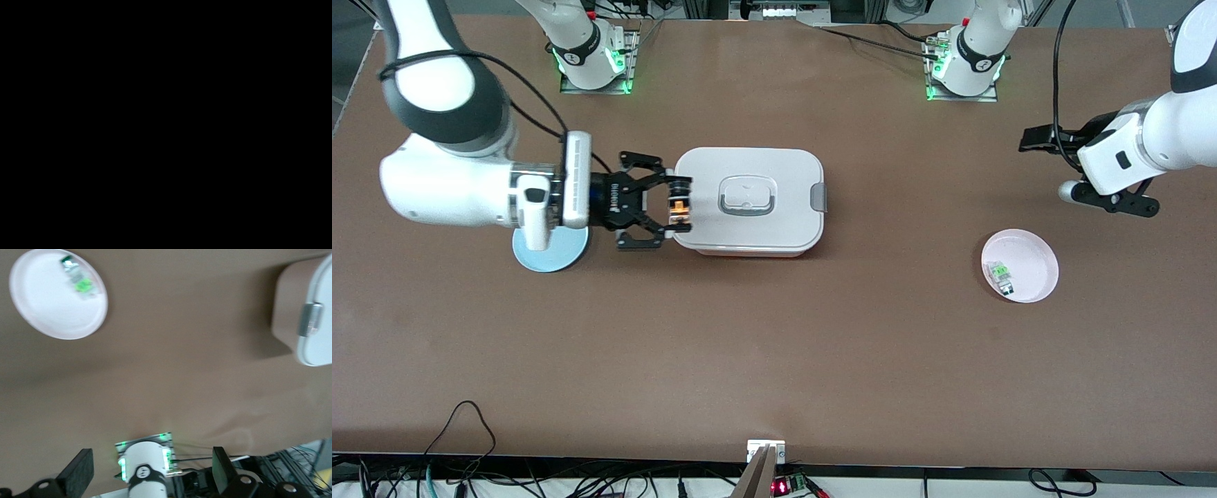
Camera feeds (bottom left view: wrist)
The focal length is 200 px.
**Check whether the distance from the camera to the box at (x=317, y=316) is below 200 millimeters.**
no

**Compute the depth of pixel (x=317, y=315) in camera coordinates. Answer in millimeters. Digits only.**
395

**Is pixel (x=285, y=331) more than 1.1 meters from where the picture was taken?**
no

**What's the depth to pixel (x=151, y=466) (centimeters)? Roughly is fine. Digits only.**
64

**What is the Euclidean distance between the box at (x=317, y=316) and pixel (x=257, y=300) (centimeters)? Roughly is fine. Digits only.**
16

